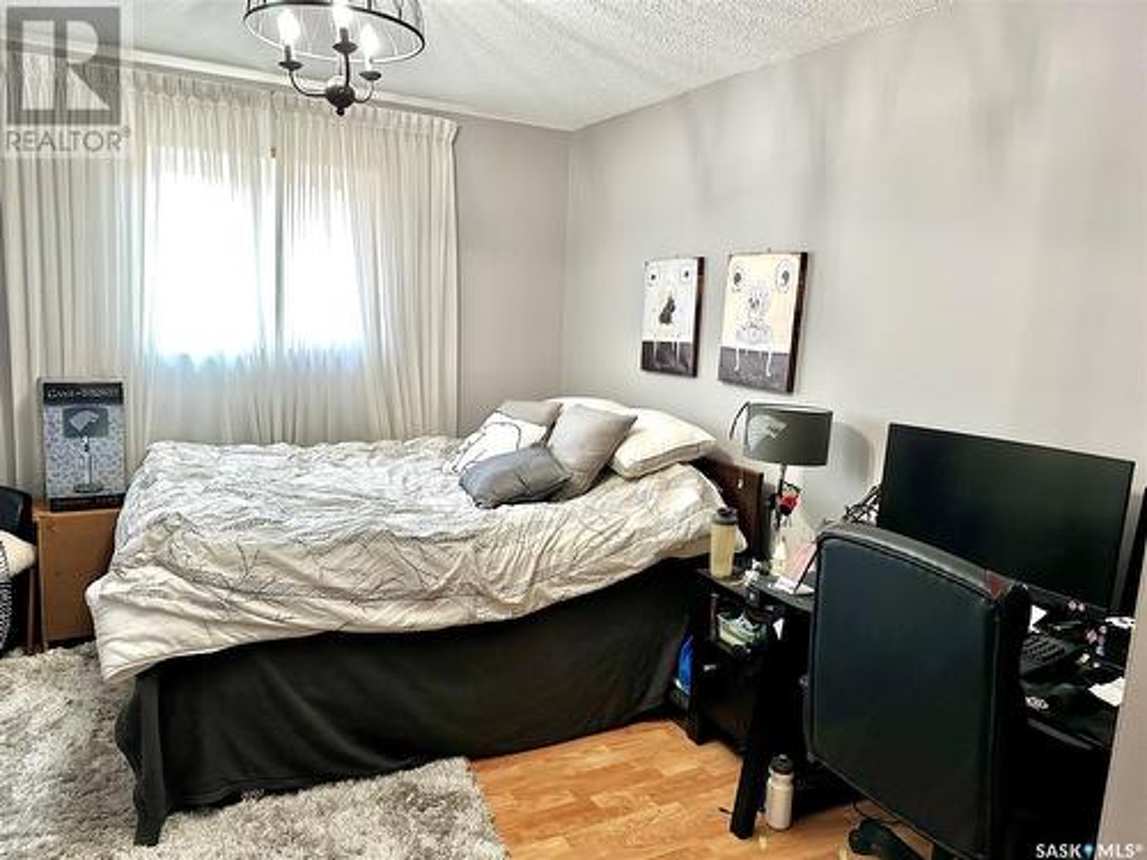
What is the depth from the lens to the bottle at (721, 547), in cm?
273.2
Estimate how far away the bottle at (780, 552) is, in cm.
272.8
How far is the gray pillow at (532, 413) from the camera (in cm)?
352.1
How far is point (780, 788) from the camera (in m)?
2.29
